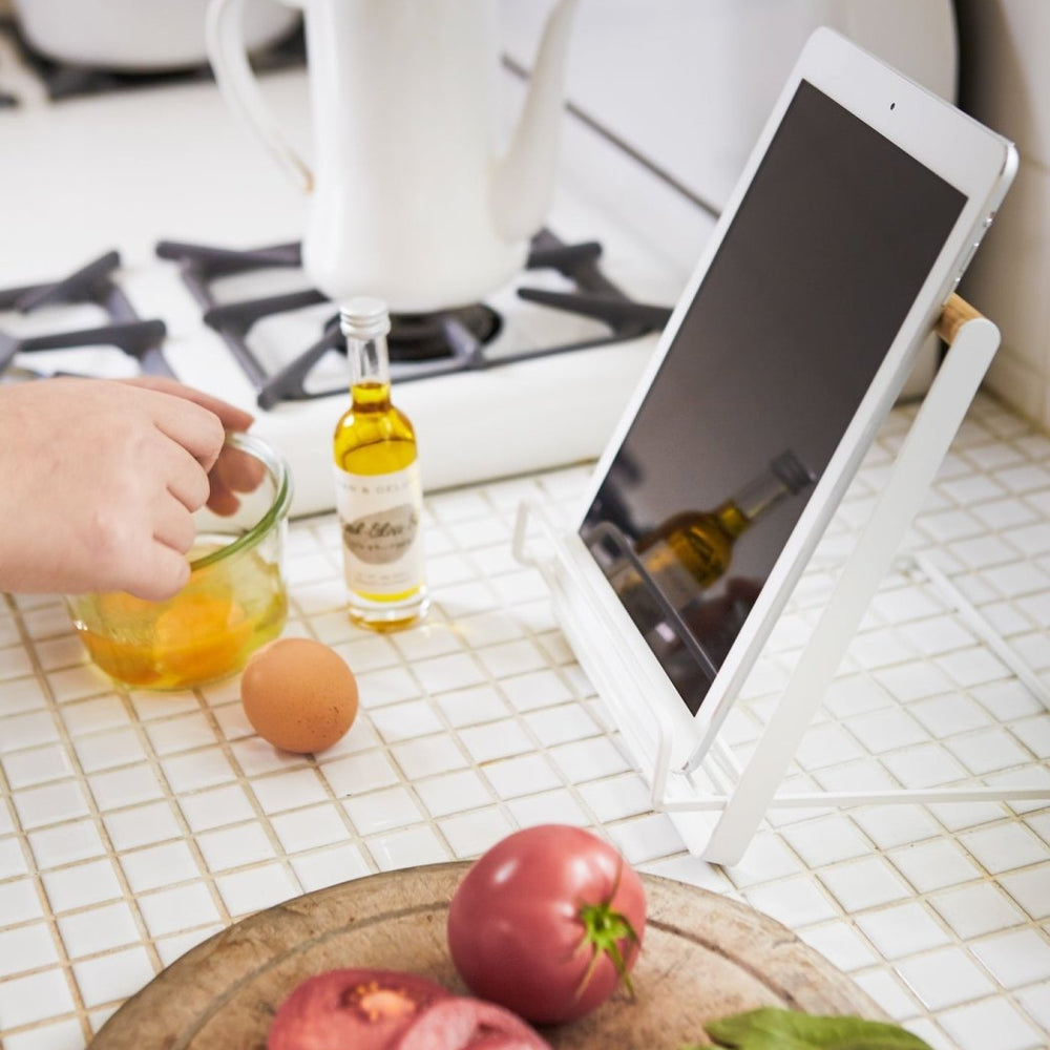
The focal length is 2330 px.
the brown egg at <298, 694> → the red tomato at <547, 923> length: 17 centimetres
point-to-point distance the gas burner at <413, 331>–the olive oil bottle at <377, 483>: 19 centimetres
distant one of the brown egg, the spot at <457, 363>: The spot at <457, 363>
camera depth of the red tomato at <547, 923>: 70 centimetres
